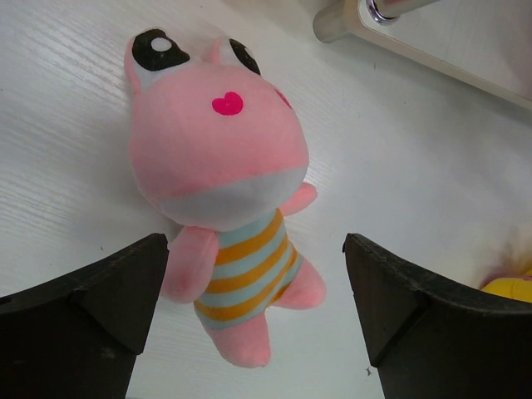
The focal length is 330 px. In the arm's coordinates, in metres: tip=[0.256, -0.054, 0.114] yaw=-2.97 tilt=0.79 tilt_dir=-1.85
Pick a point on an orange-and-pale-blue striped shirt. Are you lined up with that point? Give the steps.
Orange-and-pale-blue striped shirt: pixel (250, 268)
Spot straight below the gripper: (235, 224)
Error right in the image ~ 0.012 m
Error up in the image ~ -0.030 m
Image right, in the arm's axes = (cos(yaw), sin(yaw)) = (cos(-2.97), sin(-2.97)) = (-0.985, -0.171)
Image up, in the arm's axes = (-sin(yaw), cos(yaw)) = (0.171, -0.985)
Move = error right * image right + error up * image up = 0.012 * (-0.985, -0.171) + (-0.030) * (0.171, -0.985) = (-0.017, 0.027) m
Target = tip + move = (0.256, -0.054) + (-0.017, 0.027) = (0.239, -0.027) m
Distance to move = sqrt((-0.017)**2 + 0.027**2) = 0.032 m
Lined up (within 0.02 m)? 0.032 >= 0.02, so no
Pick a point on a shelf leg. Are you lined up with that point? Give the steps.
Shelf leg: pixel (341, 21)
Spot straight below the gripper: (235, 224)
Error right in the image ~ 0.091 m
Error up in the image ~ 0.125 m
Image right, in the arm's axes = (cos(yaw), sin(yaw)) = (cos(-2.97), sin(-2.97)) = (-0.985, -0.171)
Image up, in the arm's axes = (-sin(yaw), cos(yaw)) = (0.171, -0.985)
Move = error right * image right + error up * image up = 0.091 * (-0.985, -0.171) + 0.125 * (0.171, -0.985) = (-0.068, -0.139) m
Target = tip + move = (0.256, -0.054) + (-0.068, -0.139) = (0.188, -0.193) m
Distance to move = sqrt((-0.068)**2 + (-0.139)**2) = 0.155 m
Lined up (within 0.02 m)? 0.155 >= 0.02, so no
